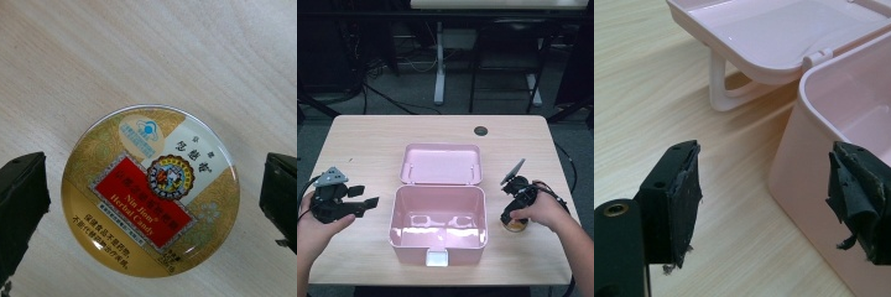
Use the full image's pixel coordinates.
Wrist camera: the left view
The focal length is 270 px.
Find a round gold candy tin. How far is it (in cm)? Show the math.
Position in the image: (150, 191)
Edge pixels: (62, 191), (238, 191)
Size in the image = 238 - 62 = 176 px
True size ~ 6.9 cm
Depth = focal length * true size / size in the image = 270 * 6.9 / 176 = 10.6 cm
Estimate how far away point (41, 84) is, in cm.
12.3
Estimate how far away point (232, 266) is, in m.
0.134
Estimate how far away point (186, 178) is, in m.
0.103
